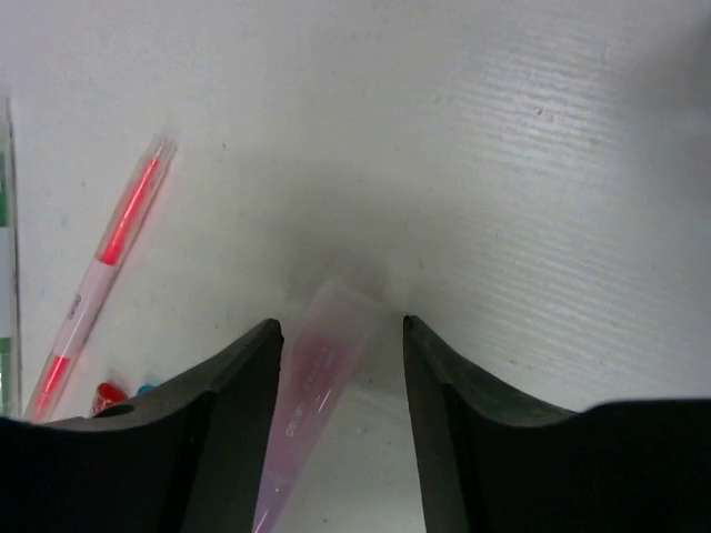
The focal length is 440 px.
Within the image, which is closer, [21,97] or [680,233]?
[680,233]

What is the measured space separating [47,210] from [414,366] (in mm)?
161

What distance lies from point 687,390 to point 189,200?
0.583ft

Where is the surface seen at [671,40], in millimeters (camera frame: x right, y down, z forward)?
(87, -63, 120)

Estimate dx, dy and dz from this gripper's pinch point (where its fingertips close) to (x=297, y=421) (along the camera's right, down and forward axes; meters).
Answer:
(-0.018, 0.039, 0.017)

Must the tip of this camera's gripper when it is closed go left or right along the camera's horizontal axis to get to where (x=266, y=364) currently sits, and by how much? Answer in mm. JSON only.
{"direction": "left", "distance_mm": 20}

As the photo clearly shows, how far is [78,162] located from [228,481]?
14.3 cm

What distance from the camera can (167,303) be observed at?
17.1 cm

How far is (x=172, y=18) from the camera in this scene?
15.1 cm

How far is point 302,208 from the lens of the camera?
0.15 metres

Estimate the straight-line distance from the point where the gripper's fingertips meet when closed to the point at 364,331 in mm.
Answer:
10

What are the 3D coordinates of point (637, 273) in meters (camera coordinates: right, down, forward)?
(0.085, 0.001, 0.132)

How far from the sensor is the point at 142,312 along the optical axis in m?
0.17

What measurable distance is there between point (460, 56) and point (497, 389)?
3.95 inches

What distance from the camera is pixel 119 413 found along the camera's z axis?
7.1 centimetres

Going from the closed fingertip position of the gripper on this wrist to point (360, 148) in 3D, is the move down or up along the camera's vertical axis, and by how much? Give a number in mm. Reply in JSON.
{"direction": "up", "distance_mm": 59}

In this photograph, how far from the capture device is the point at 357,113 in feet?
0.47

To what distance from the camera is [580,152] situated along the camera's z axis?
0.13 meters

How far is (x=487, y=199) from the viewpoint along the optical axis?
0.453 feet

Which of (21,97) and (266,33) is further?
(21,97)

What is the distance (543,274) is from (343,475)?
10.4 cm

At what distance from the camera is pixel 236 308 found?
0.17 metres

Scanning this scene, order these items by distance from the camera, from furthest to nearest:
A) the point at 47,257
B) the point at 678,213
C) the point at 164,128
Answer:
the point at 47,257, the point at 164,128, the point at 678,213

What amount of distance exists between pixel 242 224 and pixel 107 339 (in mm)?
81

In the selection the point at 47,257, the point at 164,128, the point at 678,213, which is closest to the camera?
the point at 678,213

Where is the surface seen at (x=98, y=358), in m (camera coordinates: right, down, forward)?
(-0.110, 0.037, 0.184)
